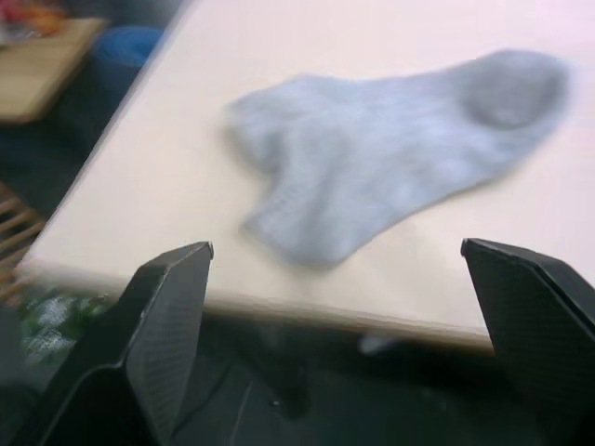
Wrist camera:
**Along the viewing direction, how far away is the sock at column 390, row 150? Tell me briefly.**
Maybe 20.7 cm.

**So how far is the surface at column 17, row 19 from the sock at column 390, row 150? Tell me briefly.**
Roughly 100.7 cm.

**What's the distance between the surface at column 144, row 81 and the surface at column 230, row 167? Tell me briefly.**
Estimated: 13.7 cm.

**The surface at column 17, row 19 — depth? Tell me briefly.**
Approximately 81.9 cm.

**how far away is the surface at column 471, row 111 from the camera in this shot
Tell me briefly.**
Close to 22.0 cm.

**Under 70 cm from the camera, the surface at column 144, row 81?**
Yes

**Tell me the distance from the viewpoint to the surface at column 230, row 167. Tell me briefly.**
Somewhere near 21.7 cm.

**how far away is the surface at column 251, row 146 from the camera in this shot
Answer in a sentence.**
It's about 22.6 cm away.

